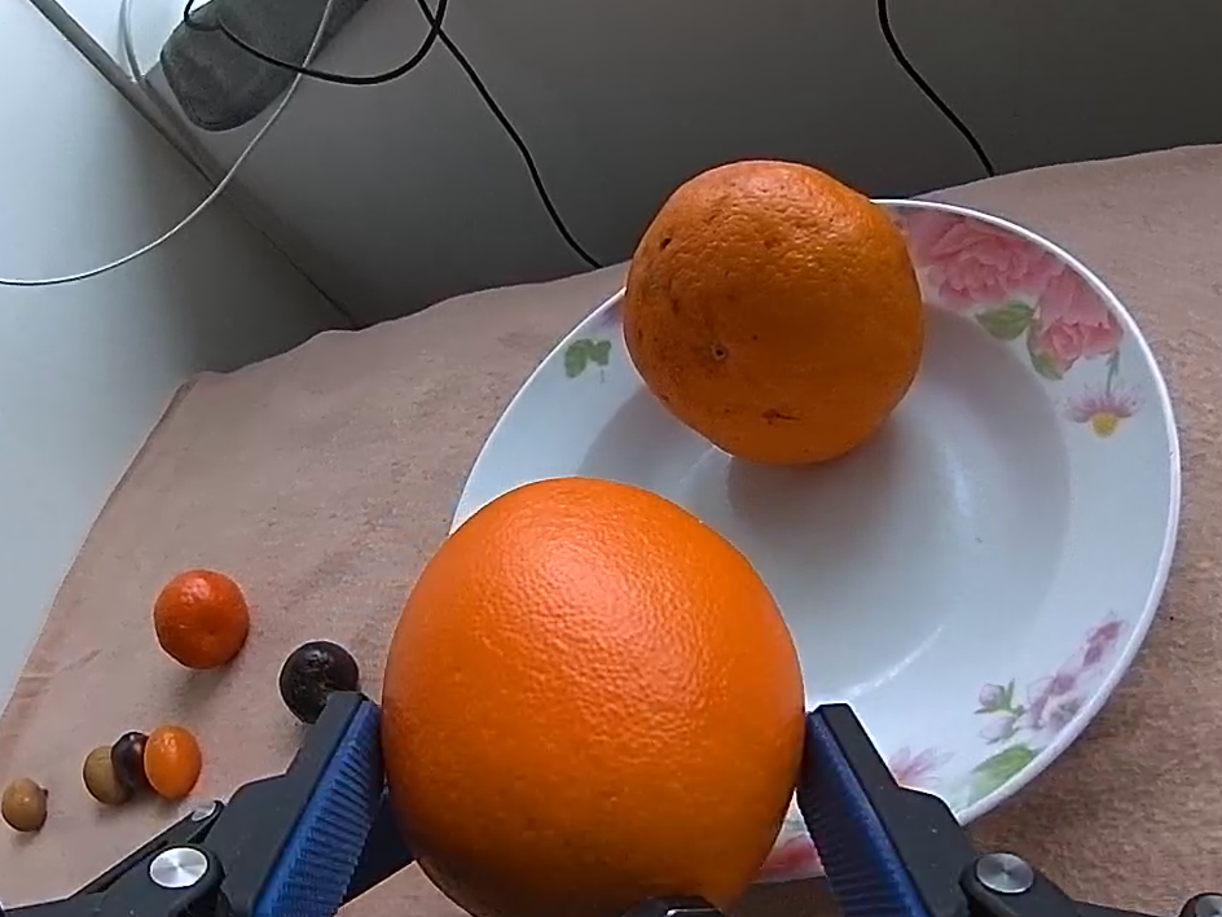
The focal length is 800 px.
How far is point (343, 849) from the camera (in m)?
0.092
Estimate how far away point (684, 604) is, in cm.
9.8
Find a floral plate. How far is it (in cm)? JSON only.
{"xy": [1069, 520], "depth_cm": 13.8}
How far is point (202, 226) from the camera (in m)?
0.534
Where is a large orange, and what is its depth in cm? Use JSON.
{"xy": [593, 701], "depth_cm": 9.1}
